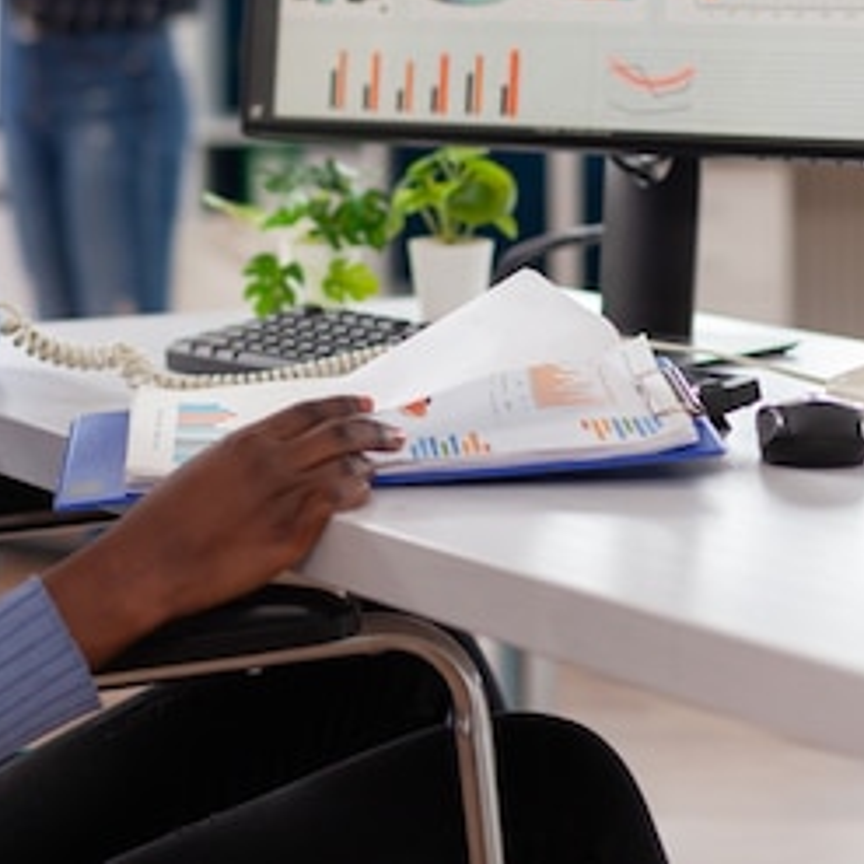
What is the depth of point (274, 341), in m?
1.932
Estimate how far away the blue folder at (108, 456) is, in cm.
149.2
